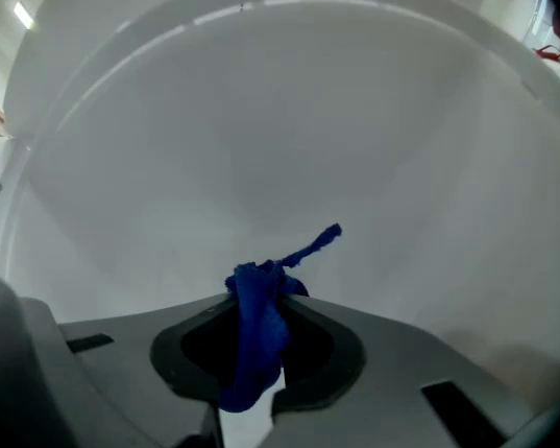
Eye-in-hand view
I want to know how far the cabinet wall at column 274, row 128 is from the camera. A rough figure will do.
146 millimetres
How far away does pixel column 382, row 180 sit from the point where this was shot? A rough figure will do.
141 millimetres
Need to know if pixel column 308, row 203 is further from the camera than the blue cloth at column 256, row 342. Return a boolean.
True
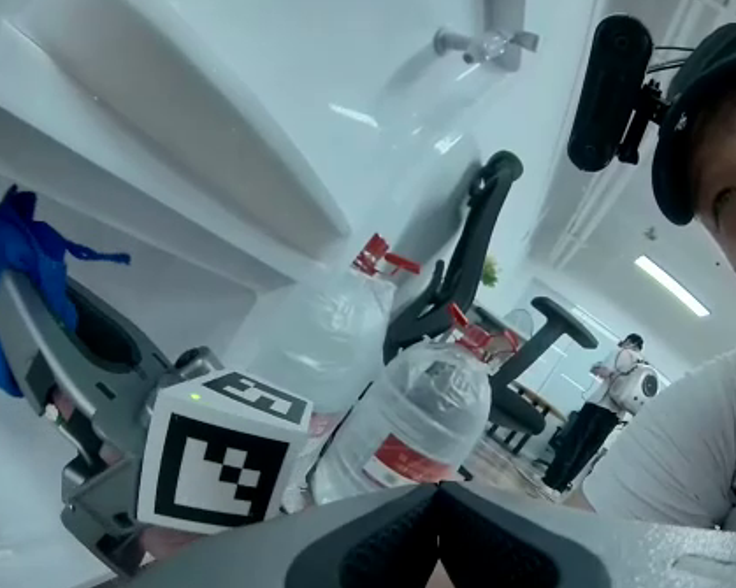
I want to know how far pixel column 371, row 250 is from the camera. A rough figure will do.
433 millimetres
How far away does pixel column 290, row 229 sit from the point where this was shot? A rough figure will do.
173 millimetres
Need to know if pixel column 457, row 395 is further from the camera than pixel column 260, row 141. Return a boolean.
True
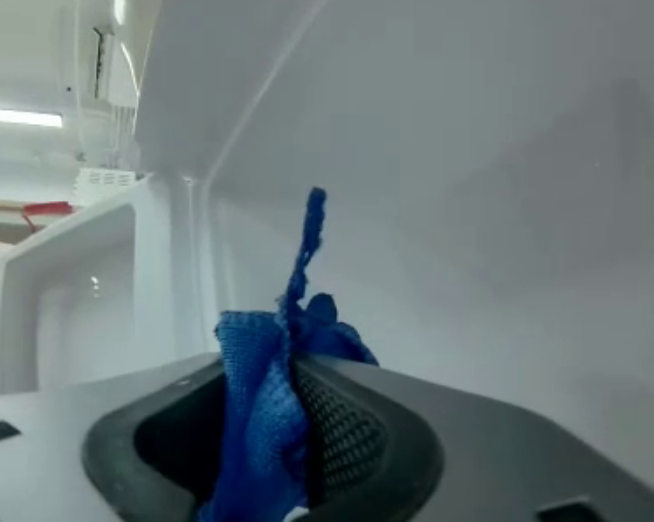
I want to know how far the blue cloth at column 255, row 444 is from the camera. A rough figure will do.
83 millimetres
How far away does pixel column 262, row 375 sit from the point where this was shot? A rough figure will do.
93 millimetres
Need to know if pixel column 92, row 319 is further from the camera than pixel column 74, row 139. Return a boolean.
False
